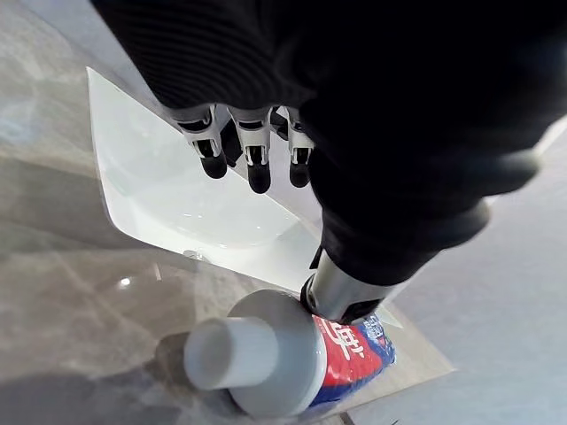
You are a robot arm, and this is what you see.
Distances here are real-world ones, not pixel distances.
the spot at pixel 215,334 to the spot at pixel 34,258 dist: 4.6 centimetres
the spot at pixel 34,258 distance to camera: 6.3 centimetres
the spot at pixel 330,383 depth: 8.8 centimetres
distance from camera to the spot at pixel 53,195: 8.2 centimetres
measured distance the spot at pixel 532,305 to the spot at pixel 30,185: 114.8 centimetres
